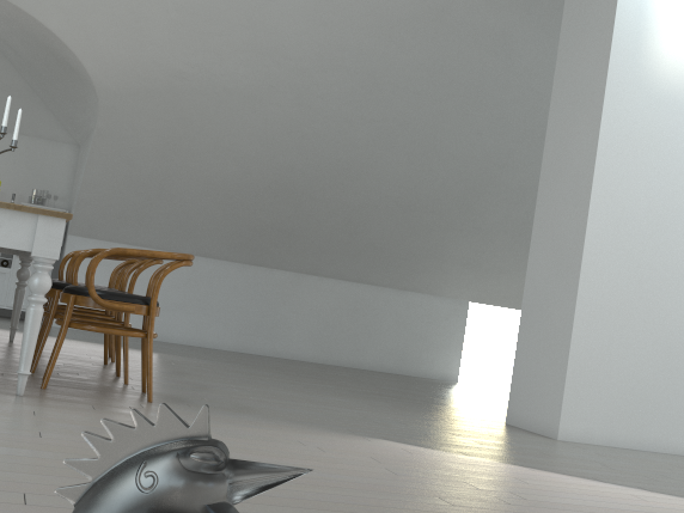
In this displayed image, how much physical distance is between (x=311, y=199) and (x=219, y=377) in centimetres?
335

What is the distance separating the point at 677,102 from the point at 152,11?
4.12 meters

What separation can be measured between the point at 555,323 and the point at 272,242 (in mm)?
4628

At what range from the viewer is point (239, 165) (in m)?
9.84

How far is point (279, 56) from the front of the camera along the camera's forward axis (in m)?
8.81

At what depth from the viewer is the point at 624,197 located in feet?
21.6

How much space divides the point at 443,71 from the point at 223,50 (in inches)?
73.9

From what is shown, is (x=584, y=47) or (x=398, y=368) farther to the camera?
(x=398, y=368)

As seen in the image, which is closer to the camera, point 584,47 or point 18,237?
point 18,237

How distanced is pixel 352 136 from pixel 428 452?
524 centimetres

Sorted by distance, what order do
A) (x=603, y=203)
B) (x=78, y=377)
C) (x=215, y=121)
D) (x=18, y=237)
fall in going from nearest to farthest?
(x=18, y=237), (x=78, y=377), (x=603, y=203), (x=215, y=121)

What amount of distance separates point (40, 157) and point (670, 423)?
7.17m

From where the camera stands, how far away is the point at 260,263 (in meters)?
11.0

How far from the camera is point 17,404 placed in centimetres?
427

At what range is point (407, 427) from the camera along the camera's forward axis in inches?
227

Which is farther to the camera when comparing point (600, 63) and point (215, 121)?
point (215, 121)

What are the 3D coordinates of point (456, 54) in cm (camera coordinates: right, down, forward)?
(97, -171, 889)

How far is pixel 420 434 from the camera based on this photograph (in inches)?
217

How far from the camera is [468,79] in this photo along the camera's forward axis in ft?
29.9

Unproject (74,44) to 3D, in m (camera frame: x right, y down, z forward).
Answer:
(-2.16, -1.71, 8.59)

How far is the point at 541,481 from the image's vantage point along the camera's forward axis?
4368 mm

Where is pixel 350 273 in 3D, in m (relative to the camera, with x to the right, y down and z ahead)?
(0.10, 0.18, 11.26)

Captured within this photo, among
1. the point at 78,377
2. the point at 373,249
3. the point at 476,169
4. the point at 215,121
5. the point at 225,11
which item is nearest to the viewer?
the point at 78,377
